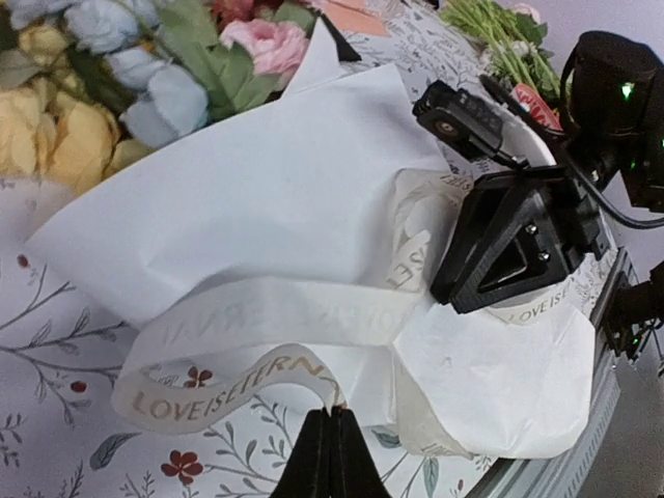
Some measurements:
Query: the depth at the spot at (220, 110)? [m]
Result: about 0.163 meters
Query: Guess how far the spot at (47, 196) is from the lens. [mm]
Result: about 154 millimeters
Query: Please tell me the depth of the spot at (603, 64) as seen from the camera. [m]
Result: about 0.152 meters
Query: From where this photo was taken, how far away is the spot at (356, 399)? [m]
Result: about 0.159 meters
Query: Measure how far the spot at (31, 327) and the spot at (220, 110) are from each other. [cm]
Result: about 14.7 centimeters
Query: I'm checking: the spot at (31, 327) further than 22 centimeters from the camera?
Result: no
